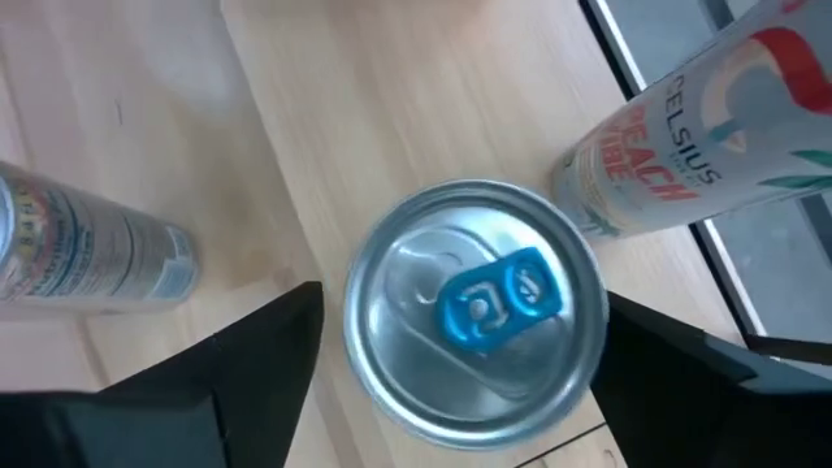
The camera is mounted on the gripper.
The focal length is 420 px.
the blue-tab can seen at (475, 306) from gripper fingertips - 1 in.
